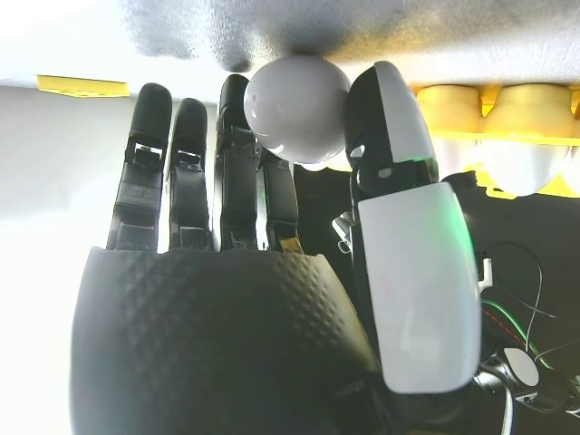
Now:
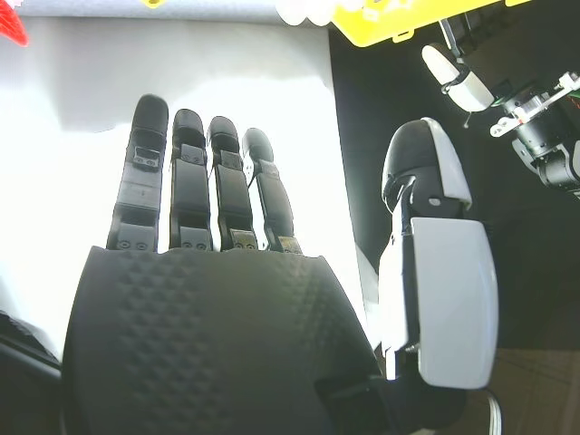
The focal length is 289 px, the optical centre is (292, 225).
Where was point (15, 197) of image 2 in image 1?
out of view
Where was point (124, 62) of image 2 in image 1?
[33, 137]
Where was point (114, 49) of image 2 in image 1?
[21, 119]
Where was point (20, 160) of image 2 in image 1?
out of view
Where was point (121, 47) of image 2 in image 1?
[33, 118]
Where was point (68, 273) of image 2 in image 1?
out of view
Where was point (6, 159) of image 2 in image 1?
out of view
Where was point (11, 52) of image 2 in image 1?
out of view
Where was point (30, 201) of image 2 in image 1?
out of view
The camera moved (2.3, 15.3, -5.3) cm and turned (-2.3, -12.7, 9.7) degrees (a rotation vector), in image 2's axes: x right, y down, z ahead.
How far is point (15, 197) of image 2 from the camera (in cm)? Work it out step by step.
In image 1: out of view, so can't triangulate
Depth by eye ≈ 32.9 cm
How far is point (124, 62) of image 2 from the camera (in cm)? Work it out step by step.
In image 1: (33, 137)
Lens distortion: too large to triangulate
Depth by eye ≈ 35.7 cm
